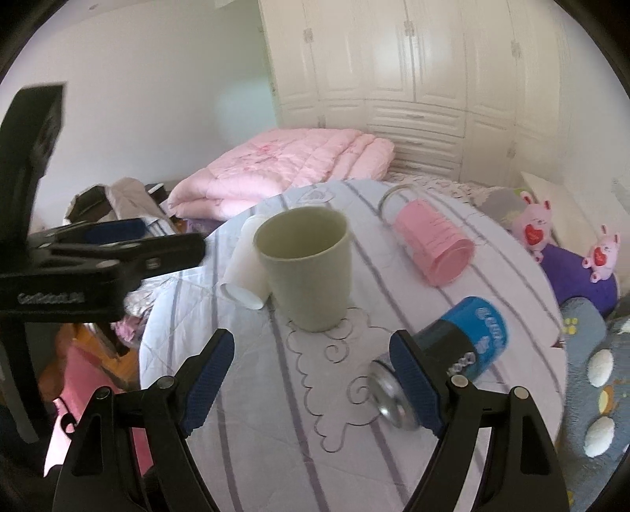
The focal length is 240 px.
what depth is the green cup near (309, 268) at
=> 0.17 meters
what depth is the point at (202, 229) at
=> 1.20 meters
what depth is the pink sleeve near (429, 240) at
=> 0.23 meters
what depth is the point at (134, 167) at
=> 1.76 meters
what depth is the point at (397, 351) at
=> 0.10 meters
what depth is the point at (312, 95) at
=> 1.65 meters
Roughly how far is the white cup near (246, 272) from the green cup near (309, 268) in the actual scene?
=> 0.10 meters
